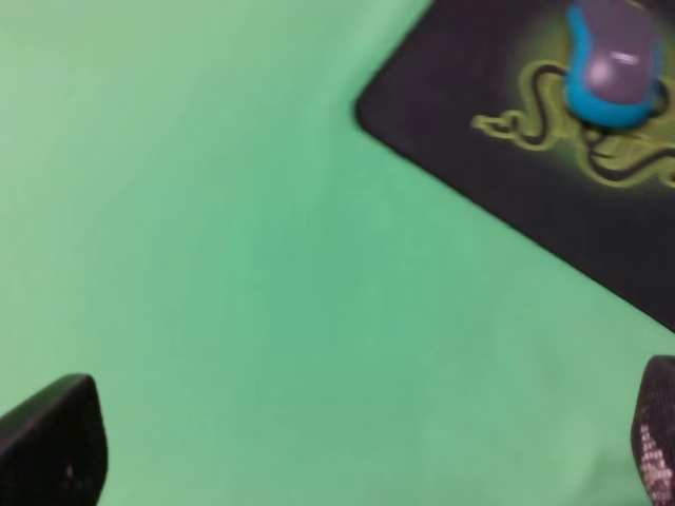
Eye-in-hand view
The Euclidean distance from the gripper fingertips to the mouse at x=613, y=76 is 34.8 cm.
